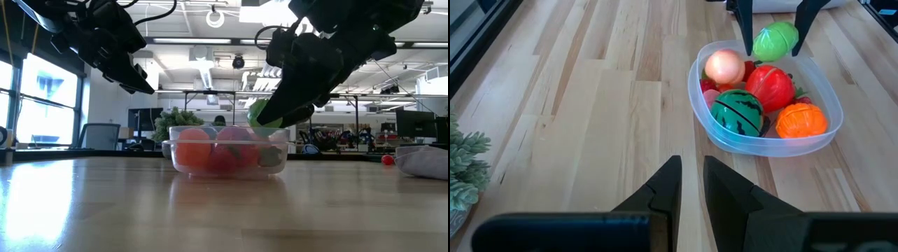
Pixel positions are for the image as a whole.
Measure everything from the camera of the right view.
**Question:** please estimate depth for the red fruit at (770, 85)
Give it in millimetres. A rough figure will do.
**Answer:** roughly 256 mm

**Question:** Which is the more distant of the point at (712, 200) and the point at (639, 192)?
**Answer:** the point at (712, 200)

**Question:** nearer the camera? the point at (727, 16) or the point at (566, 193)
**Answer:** the point at (566, 193)

